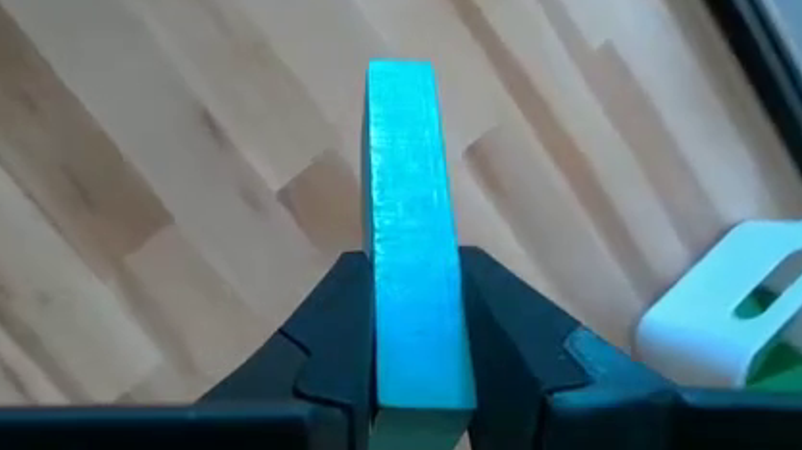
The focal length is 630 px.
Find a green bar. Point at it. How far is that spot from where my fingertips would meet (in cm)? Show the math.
Where the fingertips would meet: pixel (412, 275), depth ~ 10.9 cm
Green bar: pixel (418, 225), depth ~ 10.3 cm
Forward = object depth - fingertip depth = 10.3 - 10.9 = -0.6 cm
Right of the fingertips ~ 0.0 cm
Down from the fingertips ~ -0.9 cm
Distance = sqrt(forward**2 + right**2 + down**2) = sqrt((-0.6)**2 + 0.0**2 + (-0.9)**2) = 1.1 cm
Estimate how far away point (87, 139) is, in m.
0.28
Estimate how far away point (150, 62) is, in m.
0.29
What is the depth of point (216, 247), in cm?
30.1
